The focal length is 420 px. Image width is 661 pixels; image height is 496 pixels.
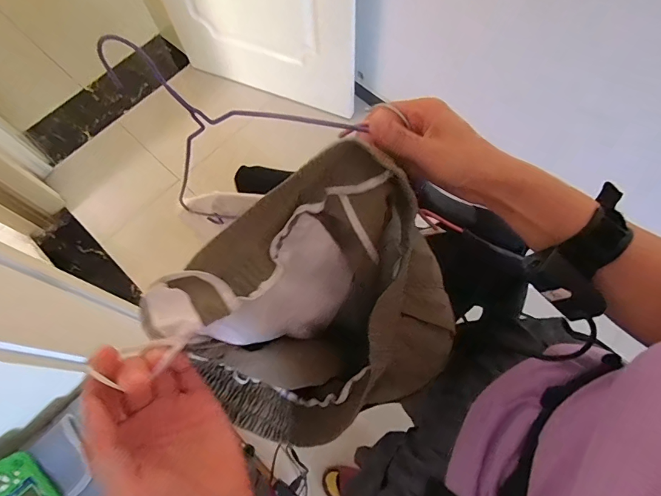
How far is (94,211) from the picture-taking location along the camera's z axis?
5.876 feet

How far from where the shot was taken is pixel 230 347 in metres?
0.330

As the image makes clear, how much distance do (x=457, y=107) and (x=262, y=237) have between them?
1.579 m

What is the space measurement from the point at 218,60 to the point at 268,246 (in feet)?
5.886

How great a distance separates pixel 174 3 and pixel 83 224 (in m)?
0.969

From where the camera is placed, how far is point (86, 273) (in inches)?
66.21

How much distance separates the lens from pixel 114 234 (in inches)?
68.14

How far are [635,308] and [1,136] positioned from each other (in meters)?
2.012

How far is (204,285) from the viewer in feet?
0.979

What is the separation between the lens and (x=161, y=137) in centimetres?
189.5

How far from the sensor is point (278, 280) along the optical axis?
1.057 feet

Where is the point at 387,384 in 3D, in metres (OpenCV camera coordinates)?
(0.062, 0.150, 0.457)

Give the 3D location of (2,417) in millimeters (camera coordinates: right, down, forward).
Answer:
(-471, 244, 597)

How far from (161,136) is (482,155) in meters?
1.841

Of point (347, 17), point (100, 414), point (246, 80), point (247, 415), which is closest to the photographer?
point (100, 414)

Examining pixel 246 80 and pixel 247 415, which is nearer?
pixel 247 415

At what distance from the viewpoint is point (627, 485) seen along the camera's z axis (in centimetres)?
21.1

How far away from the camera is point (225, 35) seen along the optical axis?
1.698 meters

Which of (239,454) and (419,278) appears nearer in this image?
(239,454)

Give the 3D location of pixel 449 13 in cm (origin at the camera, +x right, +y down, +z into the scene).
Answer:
(39.7, -78.3, 138.3)

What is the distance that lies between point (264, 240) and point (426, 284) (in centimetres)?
19.1

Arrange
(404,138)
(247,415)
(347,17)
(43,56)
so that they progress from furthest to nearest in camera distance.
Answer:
(43,56), (347,17), (247,415), (404,138)

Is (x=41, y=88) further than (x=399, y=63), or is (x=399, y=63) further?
(x=41, y=88)
